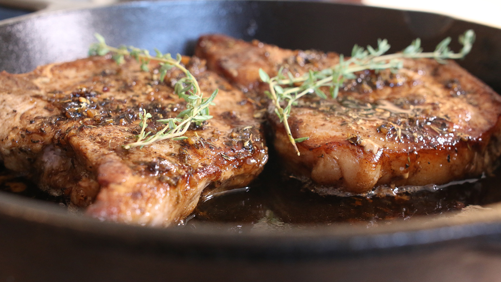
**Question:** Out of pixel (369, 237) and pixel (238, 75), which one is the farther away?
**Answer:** The more distant is pixel (238, 75).

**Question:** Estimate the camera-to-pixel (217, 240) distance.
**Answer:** About 101 millimeters.

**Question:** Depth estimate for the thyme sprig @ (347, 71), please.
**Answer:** Its depth is about 189 millimeters.

